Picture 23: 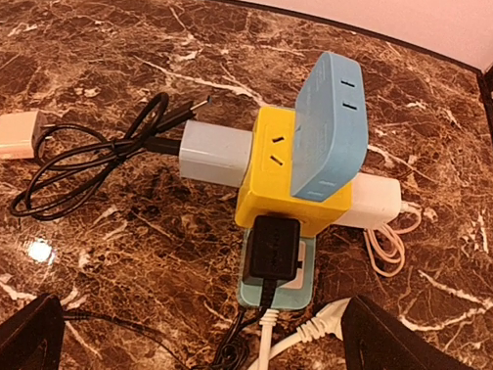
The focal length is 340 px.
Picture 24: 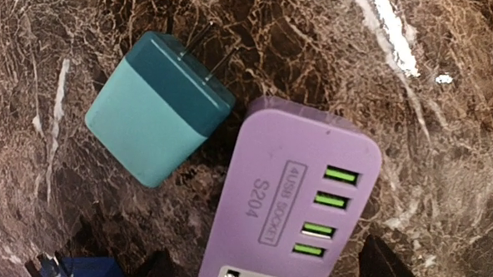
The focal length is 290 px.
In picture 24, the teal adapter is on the left.
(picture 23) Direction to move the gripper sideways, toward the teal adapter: right.
